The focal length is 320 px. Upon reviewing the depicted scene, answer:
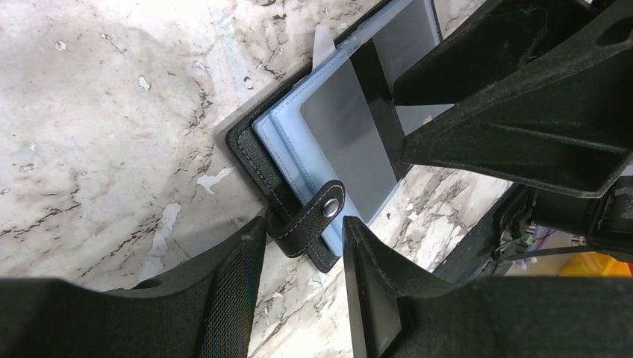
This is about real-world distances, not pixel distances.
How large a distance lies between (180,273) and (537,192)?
42.8 centimetres

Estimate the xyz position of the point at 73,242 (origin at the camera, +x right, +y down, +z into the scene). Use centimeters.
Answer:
(-8.4, 2.0, 10.9)

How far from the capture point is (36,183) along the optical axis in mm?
99

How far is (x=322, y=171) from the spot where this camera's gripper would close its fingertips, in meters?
0.028

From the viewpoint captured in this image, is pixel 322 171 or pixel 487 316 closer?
pixel 487 316

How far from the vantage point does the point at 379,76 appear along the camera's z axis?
17.6cm

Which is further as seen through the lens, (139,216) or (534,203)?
(534,203)

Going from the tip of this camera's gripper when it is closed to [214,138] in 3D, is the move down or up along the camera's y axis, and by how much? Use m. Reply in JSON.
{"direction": "up", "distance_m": 0.037}

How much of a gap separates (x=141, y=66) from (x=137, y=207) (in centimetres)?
5.1

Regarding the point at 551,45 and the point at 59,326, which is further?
the point at 551,45

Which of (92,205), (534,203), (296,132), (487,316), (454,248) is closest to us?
(487,316)

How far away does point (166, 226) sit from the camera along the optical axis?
12.8cm

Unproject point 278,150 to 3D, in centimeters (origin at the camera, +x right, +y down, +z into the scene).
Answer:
(-1.8, -1.5, 14.3)

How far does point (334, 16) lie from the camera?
0.518 feet

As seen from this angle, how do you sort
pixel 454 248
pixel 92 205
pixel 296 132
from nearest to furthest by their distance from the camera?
pixel 92 205, pixel 296 132, pixel 454 248

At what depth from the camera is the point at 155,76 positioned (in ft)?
0.373

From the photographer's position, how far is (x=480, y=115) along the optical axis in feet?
0.417

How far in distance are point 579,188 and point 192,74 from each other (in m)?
0.160

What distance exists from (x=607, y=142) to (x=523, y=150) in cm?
2.7

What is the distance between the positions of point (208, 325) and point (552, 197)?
0.427 metres

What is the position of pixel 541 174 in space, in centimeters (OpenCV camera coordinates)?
(9.4, -0.4, 13.6)

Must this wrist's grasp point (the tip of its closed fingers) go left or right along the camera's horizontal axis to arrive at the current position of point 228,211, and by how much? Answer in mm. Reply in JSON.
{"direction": "left", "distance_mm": 34}

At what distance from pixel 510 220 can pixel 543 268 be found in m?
0.270

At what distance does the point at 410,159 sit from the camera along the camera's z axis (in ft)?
0.481

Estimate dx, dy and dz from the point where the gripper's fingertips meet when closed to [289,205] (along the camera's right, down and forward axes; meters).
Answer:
(-0.007, -0.008, 0.005)

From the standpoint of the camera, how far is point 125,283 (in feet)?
0.403

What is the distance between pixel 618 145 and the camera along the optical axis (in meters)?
0.115
